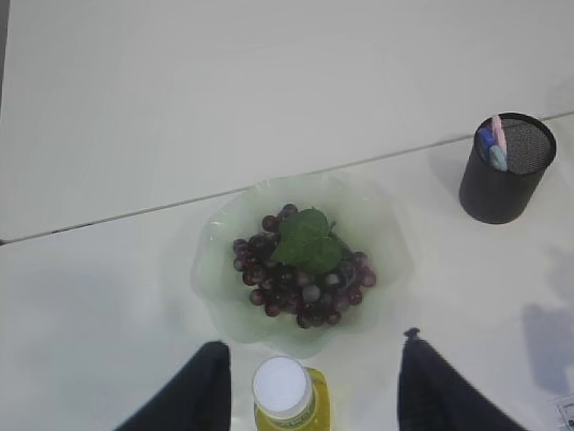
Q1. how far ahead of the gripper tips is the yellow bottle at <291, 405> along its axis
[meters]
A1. Around 0.188m

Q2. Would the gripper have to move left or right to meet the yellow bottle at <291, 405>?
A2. Left

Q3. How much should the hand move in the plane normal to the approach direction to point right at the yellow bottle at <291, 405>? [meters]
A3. Left by 0.012m, down by 0.156m

